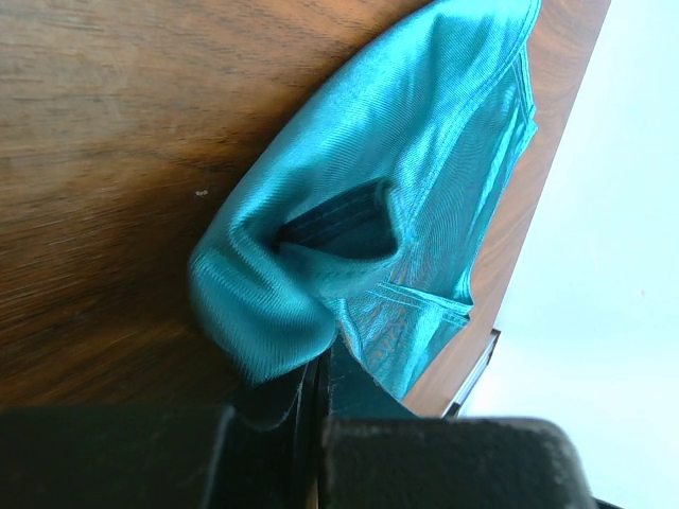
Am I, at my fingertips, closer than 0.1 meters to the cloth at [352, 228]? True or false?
true
